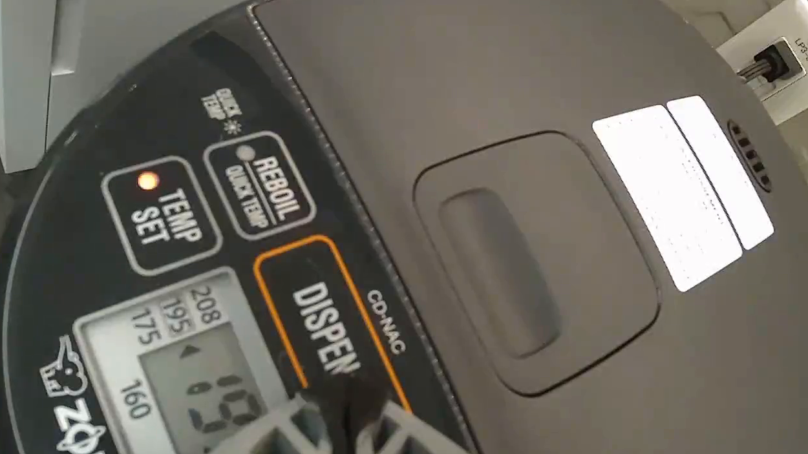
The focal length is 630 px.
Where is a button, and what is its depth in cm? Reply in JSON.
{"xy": [162, 215], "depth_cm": 12.7}
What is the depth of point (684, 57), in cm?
21.1
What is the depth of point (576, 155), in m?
0.17
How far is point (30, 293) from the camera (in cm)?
11.4
